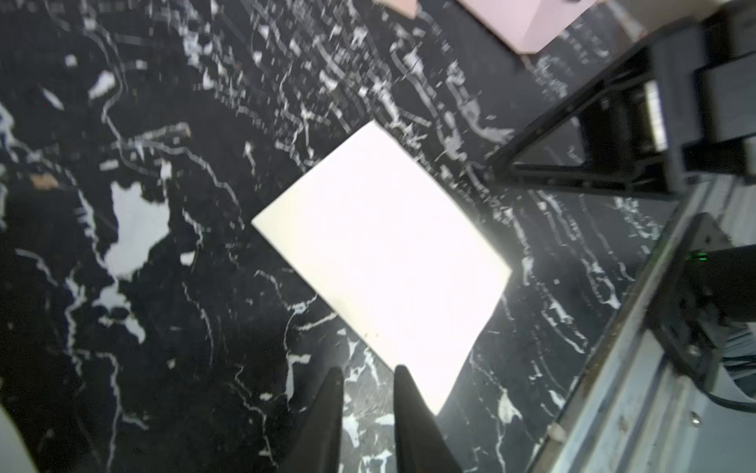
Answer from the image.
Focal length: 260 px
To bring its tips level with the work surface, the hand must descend 4.6cm.
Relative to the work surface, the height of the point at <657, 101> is 10.4cm.
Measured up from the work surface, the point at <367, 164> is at 0.0cm.
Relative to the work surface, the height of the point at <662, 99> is 10.6cm.
